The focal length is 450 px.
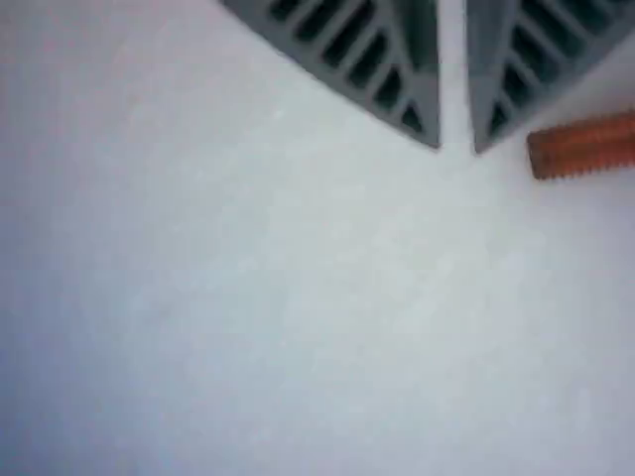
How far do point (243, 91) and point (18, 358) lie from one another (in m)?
0.156

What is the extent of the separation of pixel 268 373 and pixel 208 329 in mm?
30

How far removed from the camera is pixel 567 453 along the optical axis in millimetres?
150

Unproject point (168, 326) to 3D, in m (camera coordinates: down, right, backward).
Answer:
(0.036, -0.060, -0.180)

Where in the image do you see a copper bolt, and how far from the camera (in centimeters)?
(580, 146), 19.1 centimeters

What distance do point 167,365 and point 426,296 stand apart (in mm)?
104

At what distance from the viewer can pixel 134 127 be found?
225mm

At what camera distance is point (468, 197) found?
0.633 ft

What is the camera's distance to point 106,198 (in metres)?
0.209

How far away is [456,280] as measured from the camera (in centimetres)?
17.8

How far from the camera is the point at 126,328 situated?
0.595ft

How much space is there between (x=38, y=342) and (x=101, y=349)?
0.091ft

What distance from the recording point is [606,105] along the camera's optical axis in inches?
8.18

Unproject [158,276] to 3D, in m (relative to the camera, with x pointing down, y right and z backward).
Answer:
(0.016, -0.067, -0.190)

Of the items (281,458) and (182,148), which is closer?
(281,458)

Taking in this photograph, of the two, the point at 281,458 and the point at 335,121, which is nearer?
the point at 281,458

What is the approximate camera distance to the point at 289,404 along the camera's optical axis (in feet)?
0.537
